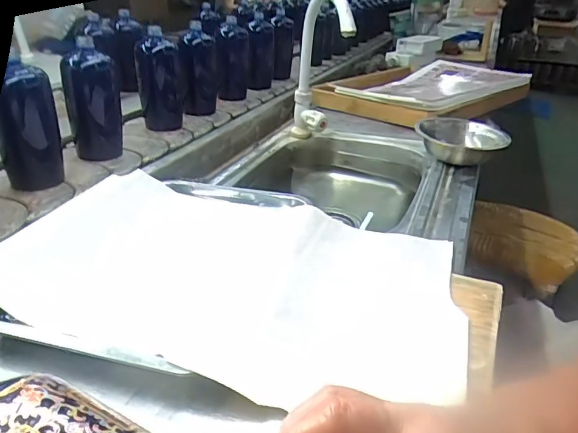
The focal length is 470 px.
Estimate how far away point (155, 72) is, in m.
0.92
